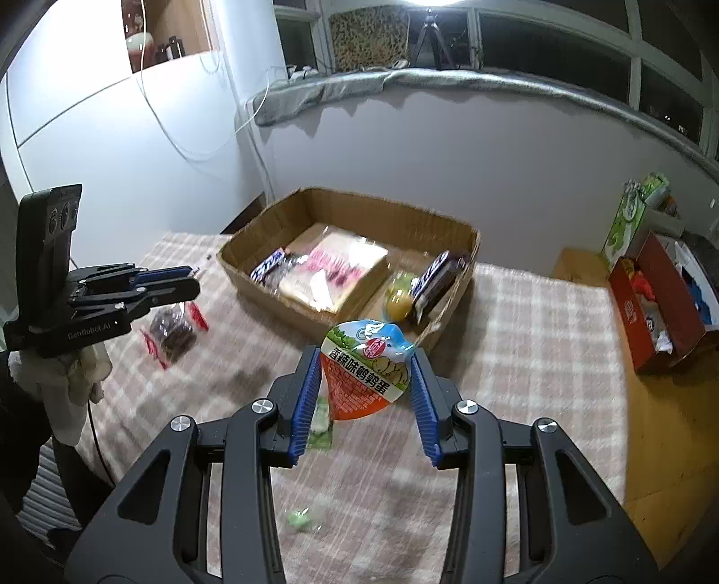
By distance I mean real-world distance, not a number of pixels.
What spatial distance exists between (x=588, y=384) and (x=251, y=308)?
37.6 cm

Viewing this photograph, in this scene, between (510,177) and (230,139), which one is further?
(230,139)

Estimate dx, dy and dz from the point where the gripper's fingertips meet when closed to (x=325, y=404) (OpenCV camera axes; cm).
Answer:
(-3.1, 6.6, 9.0)

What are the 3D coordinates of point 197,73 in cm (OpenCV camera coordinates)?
(-43.1, -55.7, 47.4)

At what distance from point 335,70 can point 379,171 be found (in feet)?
2.649

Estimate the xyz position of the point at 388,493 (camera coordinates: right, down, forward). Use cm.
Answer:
(2.1, 15.4, 16.1)

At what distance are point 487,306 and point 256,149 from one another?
2.641 feet

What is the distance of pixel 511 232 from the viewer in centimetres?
69.1

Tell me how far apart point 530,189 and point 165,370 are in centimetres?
81.8

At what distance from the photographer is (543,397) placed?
189 millimetres

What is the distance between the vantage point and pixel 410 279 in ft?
0.865

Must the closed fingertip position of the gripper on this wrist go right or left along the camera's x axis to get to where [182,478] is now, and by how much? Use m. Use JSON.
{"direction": "left", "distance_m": 0.044}

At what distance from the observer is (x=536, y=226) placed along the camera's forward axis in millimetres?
645

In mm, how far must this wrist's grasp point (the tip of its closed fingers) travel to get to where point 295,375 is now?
42

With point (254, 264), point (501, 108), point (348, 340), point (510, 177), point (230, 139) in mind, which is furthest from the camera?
point (230, 139)

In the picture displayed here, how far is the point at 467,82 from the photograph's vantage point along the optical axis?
0.458 metres

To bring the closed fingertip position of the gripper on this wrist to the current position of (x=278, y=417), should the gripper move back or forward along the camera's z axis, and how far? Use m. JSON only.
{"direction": "back", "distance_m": 0.054}

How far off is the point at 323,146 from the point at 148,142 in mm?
467

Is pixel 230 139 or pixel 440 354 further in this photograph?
pixel 230 139

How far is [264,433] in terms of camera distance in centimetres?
6.9

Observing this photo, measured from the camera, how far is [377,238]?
0.356 meters

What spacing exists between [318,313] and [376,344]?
0.482ft

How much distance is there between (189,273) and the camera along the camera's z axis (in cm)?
20.2

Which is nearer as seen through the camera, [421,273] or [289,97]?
[421,273]

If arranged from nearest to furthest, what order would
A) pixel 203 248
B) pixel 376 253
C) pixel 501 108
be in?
pixel 376 253 → pixel 203 248 → pixel 501 108

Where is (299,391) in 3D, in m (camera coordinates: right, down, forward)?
(-0.020, 0.036, 0.086)

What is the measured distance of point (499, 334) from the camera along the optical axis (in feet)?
0.801
